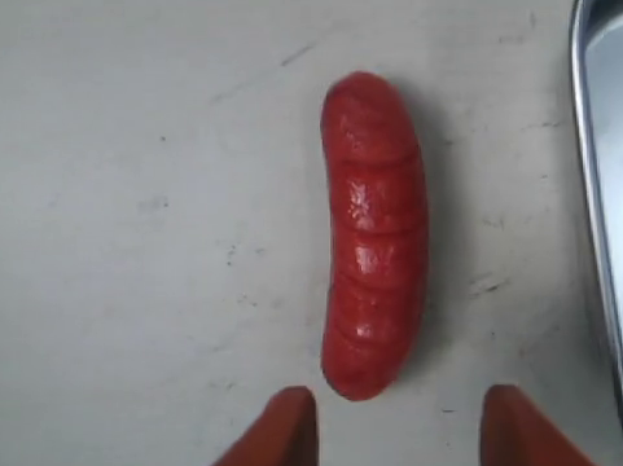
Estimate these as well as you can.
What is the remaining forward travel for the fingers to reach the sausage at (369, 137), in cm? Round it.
7 centimetres
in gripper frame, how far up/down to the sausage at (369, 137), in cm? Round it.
up: 4 centimetres
